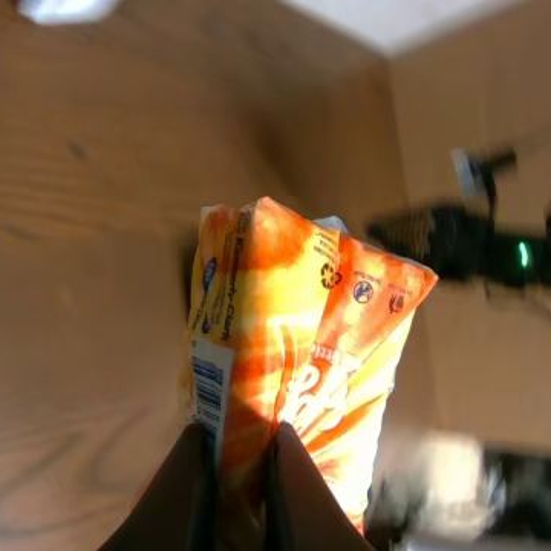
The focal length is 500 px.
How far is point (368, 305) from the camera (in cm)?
10.6
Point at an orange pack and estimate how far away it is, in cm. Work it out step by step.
Position in the image: (305, 299)
Endpoints: (240, 503), (324, 226)
Apparent size = sqrt((324 - 240)^2 + (503 - 226)^2) = 289 px
Real size ≈ 5.2 cm
Depth = focal length * real size / apparent size = 500 * 5.2 / 289 = 9.0 cm
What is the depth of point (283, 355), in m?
0.087
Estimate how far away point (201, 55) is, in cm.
62.9
